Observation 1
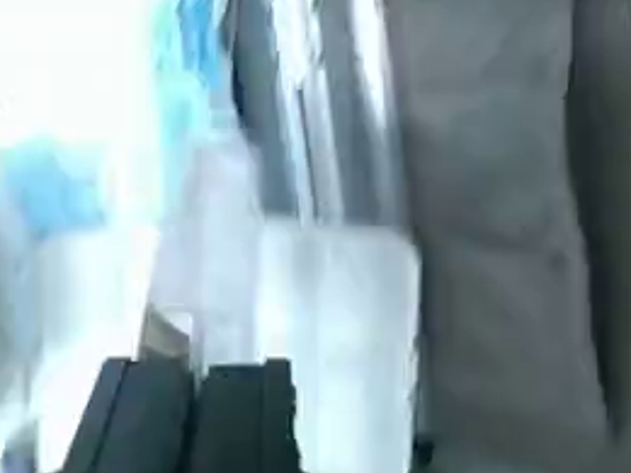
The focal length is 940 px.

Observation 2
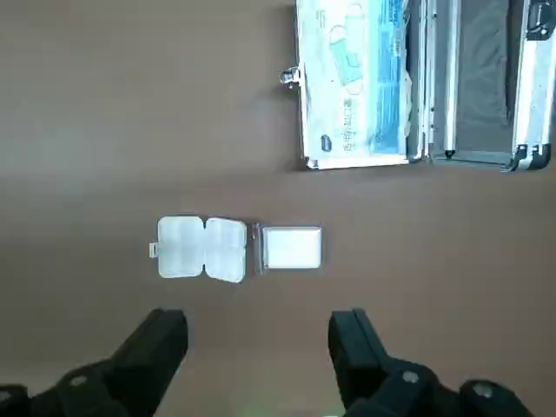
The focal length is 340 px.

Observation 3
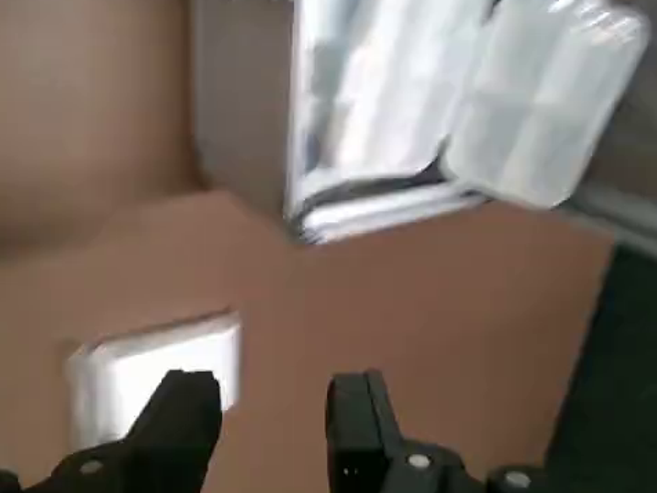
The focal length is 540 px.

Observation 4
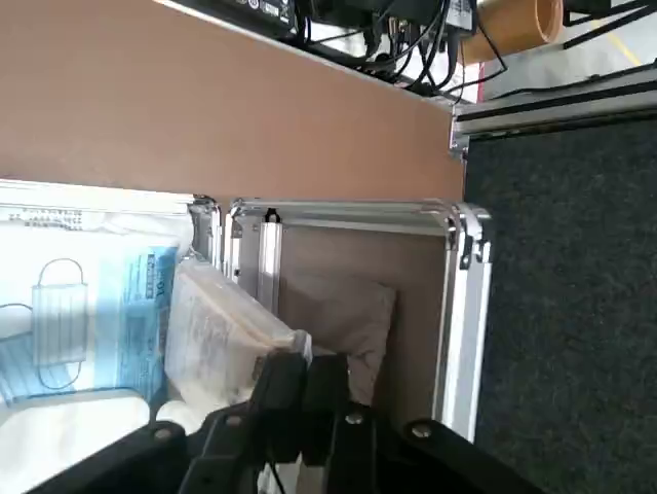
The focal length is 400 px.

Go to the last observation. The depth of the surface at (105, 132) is 312 mm.
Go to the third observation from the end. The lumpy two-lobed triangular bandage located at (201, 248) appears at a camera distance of 593 mm.
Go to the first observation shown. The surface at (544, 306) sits 347 mm from the camera.
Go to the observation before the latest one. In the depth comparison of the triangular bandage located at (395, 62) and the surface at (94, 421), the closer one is the triangular bandage located at (395, 62).
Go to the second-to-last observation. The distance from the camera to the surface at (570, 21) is 279 mm.
